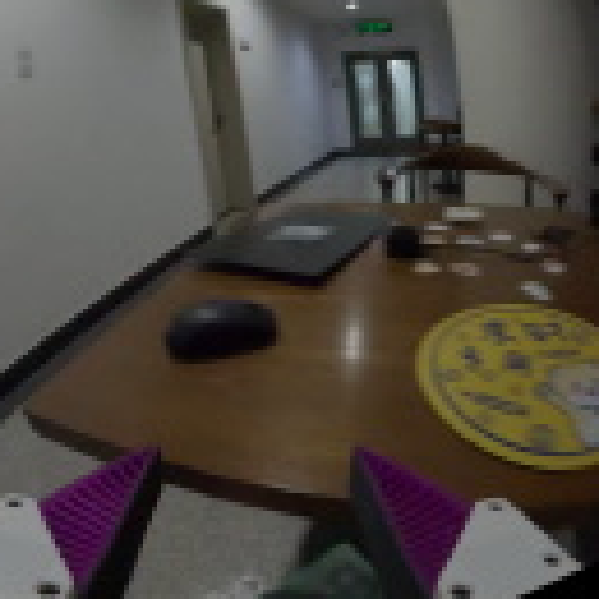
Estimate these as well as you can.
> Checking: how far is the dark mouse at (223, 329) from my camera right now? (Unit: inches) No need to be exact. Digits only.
14
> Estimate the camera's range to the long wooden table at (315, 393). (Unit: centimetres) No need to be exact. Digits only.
29
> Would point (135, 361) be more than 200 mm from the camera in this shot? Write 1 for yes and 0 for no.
1
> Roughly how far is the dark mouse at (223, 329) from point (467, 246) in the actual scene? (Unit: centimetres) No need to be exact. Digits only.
37
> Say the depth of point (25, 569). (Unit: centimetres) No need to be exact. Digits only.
6
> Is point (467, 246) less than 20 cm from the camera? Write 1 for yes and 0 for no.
0
